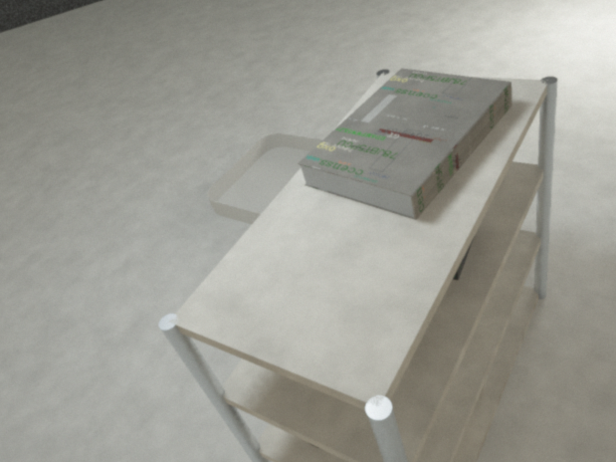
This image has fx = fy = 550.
Can you tell if the book located at (407,139) is more than 40 cm away from the camera? (yes/no) yes
Between pixel (168,22) and the book located at (407,139), what's the distance (cm)? Somewhere around 241.6 cm.
From the camera's point of view, is pixel (220,17) more than 640 cm away? (yes/no) no
Give me the direct distance from pixel (354,81) to pixel (155,348). Measure in cm. About 108.5 cm.
Please compare pixel (168,22) and pixel (251,230) and say which is nearer to the camera. That's pixel (251,230).
which one closer to camera, pixel (155,348) or pixel (428,109)? Pixel (428,109), I think.
Which would the camera see as farther away: pixel (354,81) or pixel (546,251)? That's pixel (354,81).
I need the actual distance from pixel (428,109) to pixel (546,251), not the on-screen one. Measure in cm. Best guess: 39.4 cm.
